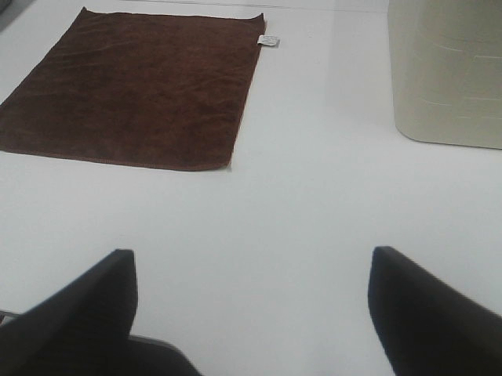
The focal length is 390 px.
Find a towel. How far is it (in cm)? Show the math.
Location: (133, 82)
Endpoints: (18, 86), (247, 93)
Span in the image = sqrt((247 - 18)^2 + (93 - 86)^2) = 229 px
Physical span: about 31.4 cm
Depth = focal length * physical span / span in the image = 390 * 31.4 / 229 = 53.5 cm
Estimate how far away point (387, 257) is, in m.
0.11
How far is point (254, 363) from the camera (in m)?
0.32
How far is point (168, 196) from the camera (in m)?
0.42
